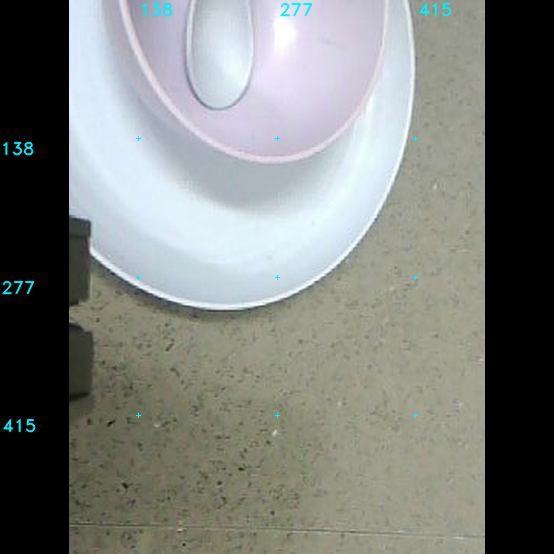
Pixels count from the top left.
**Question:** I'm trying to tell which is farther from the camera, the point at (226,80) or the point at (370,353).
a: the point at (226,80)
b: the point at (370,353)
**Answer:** b

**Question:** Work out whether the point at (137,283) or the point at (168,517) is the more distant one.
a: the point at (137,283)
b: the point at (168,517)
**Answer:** b

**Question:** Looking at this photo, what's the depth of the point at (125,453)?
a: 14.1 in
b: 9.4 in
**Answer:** a

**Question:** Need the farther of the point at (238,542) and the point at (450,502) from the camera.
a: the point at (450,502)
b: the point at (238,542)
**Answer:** a

